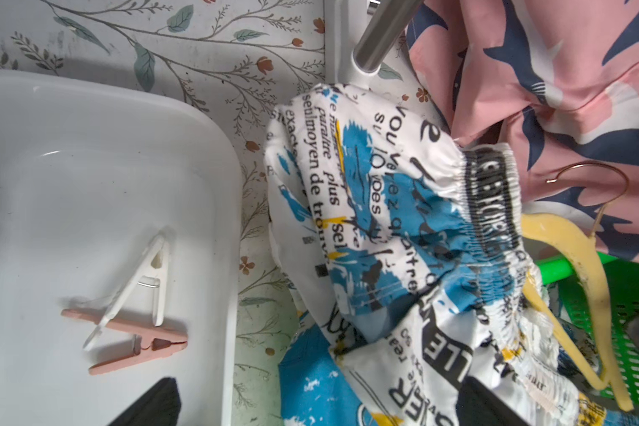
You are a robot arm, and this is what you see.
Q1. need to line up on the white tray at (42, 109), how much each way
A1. left 15.9 centimetres, then up 7.3 centimetres

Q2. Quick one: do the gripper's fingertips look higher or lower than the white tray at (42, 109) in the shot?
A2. lower

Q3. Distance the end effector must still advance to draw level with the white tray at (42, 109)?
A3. about 11.4 centimetres

